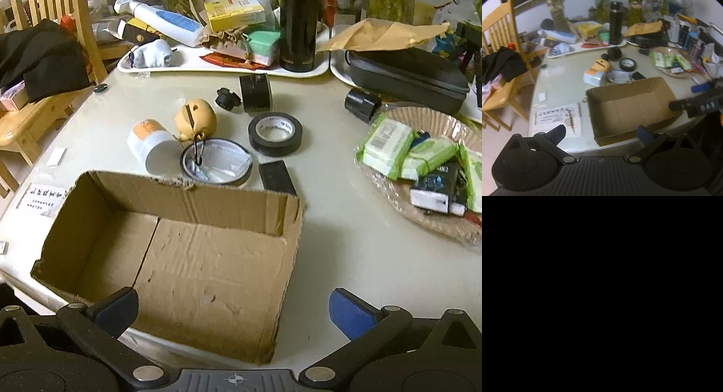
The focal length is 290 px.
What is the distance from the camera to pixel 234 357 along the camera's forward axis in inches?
8.99

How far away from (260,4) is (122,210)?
1.405 ft

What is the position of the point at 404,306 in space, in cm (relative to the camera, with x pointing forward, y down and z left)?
(25.2, 10.9, -16.9)

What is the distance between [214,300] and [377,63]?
397 millimetres

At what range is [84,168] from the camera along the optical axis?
1.306 feet

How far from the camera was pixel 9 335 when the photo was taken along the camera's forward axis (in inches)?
2.23

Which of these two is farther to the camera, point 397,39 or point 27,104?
point 27,104

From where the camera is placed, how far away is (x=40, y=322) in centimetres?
6.7

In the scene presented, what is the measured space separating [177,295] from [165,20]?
21.77 inches

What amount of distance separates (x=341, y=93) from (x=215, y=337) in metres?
0.419

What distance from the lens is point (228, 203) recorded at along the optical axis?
0.279m

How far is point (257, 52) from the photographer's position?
47.8 centimetres

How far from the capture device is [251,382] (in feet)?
0.163

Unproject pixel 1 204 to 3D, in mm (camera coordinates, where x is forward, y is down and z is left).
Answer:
(971, 12, 1055)

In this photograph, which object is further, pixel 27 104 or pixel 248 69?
pixel 27 104

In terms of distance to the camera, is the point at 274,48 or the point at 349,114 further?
the point at 274,48

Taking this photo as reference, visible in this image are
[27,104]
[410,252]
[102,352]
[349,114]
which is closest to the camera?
[102,352]

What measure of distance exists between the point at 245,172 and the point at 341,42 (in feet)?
0.891

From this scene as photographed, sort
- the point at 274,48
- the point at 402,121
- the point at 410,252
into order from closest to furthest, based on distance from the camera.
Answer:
1. the point at 410,252
2. the point at 402,121
3. the point at 274,48

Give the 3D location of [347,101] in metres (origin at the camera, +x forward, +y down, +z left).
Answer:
(0.409, -0.145, -0.161)

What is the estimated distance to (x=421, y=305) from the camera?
24.9 cm

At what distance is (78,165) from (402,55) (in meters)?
0.535

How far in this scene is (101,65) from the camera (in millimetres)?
797
